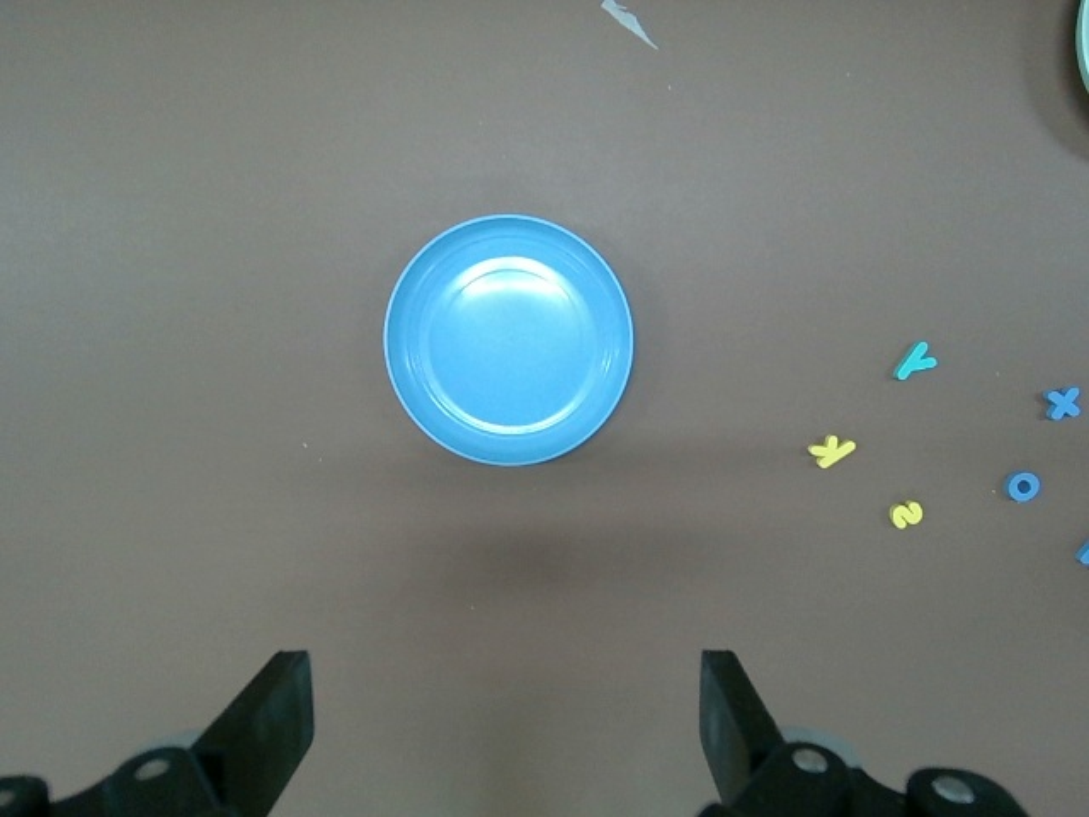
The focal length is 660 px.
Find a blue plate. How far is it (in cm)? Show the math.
Location: (507, 319)
Endpoints: (508, 215), (508, 463)
Apparent size = 463 − 215 = 248 px
Actual size ≈ 19.6 cm
Depth = focal length × actual size / apparent size = 660 × 19.6 / 248 = 52.2 cm
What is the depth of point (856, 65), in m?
0.51
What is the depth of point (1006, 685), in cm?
57.9
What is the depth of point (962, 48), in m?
0.50
